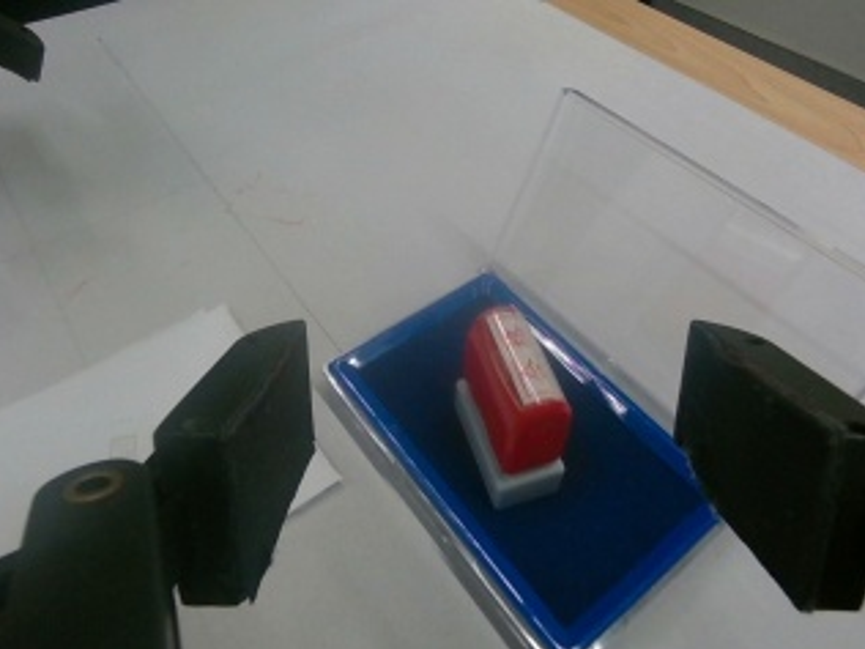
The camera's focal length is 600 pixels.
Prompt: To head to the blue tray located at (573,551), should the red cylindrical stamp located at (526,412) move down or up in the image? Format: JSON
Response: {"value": "down"}

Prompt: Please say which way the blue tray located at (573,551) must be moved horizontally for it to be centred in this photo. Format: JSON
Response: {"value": "left"}

